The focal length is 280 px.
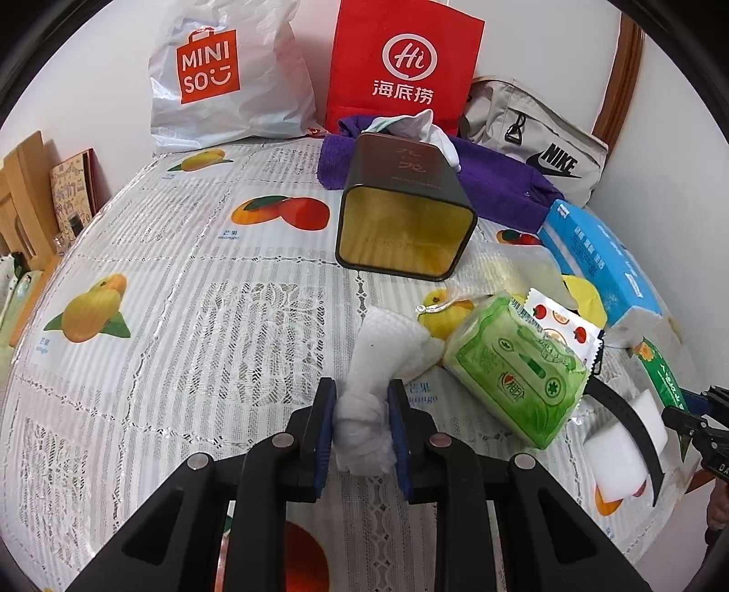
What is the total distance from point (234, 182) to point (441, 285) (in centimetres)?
22.6

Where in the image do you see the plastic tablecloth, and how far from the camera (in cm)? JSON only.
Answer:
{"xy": [192, 292], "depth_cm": 15.3}

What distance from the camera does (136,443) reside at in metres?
0.092

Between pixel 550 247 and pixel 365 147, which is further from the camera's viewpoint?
pixel 550 247

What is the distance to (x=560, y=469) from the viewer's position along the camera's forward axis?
113mm

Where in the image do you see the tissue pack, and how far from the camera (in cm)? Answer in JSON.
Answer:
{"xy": [515, 369], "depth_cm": 11.5}

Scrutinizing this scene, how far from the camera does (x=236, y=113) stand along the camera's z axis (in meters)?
0.263

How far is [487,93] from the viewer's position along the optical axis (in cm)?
33.8

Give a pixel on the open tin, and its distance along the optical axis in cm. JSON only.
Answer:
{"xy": [406, 214], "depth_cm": 15.2}

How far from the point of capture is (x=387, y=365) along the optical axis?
12.2 cm

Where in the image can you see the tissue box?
[602,264]

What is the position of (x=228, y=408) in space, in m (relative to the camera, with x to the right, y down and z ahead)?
(-0.061, 0.043, 0.115)

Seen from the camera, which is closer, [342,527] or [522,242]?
[342,527]

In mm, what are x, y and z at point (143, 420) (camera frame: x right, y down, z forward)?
(-106, 51, 100)

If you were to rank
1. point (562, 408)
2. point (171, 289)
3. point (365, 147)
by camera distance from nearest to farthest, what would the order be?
point (562, 408) → point (171, 289) → point (365, 147)

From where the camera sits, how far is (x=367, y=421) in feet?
0.362

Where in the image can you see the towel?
(497, 182)

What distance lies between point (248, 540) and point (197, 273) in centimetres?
16.7

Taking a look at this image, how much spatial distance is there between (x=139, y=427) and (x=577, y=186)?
70.1 centimetres

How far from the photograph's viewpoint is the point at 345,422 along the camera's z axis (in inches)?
4.31

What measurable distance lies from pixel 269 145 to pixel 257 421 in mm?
358

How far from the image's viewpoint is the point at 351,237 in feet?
0.552

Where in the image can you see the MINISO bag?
(228,78)
